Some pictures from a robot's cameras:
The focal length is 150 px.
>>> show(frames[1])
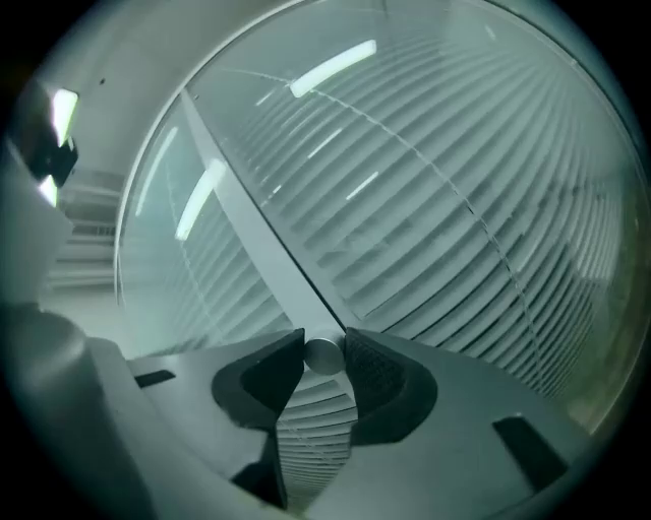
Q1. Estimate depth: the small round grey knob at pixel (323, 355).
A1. The small round grey knob at pixel (323, 355) sits about 9.9 centimetres away.

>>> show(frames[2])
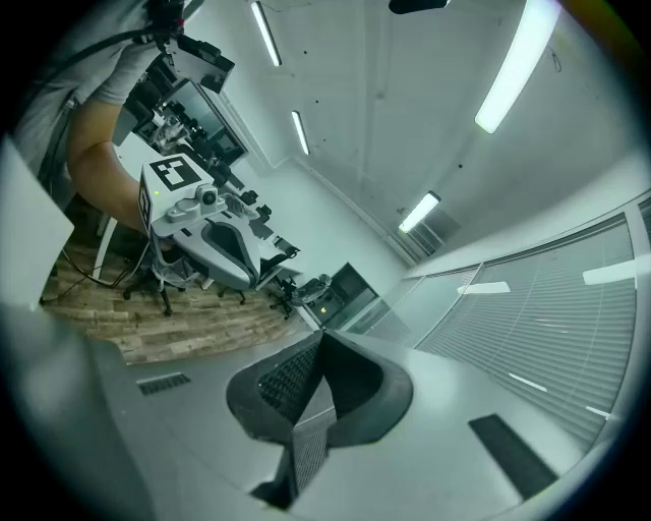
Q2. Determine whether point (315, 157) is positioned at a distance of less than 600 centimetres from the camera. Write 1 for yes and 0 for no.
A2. 1

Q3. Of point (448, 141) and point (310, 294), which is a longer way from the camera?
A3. My answer is point (310, 294).

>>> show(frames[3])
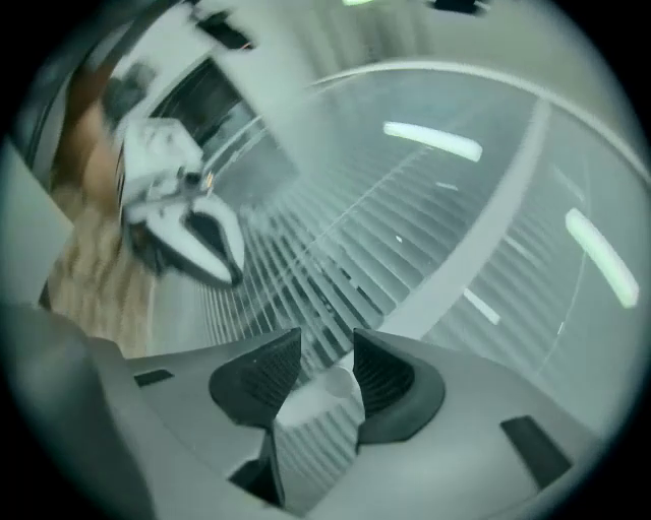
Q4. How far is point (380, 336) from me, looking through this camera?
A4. About 9.6 centimetres.

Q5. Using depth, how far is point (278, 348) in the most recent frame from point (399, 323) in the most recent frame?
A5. roughly 12.7 centimetres

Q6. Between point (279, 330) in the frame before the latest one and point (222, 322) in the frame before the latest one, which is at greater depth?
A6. Point (279, 330) in the frame before the latest one is further.

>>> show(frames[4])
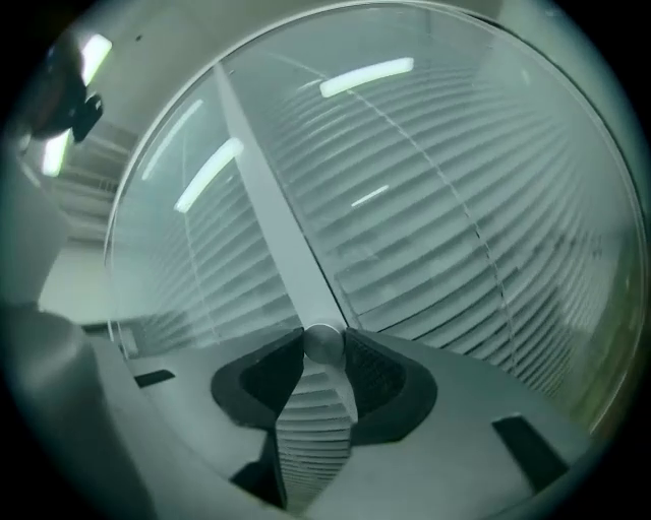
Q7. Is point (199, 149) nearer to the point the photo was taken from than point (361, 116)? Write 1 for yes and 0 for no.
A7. 0

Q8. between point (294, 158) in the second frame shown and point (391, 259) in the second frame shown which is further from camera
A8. Point (294, 158) in the second frame shown is more distant.

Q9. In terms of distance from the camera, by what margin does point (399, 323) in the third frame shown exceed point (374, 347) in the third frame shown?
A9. About 6.2 centimetres further away.

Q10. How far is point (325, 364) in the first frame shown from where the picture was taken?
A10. Somewhere near 9.9 centimetres.

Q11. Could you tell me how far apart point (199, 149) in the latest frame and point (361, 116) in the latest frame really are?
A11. Roughly 39.1 centimetres in a straight line.

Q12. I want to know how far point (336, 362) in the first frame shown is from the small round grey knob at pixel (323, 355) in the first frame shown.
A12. Roughly 1.2 centimetres.

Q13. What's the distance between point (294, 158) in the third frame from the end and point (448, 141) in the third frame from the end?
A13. Straight line: 455.2 centimetres.

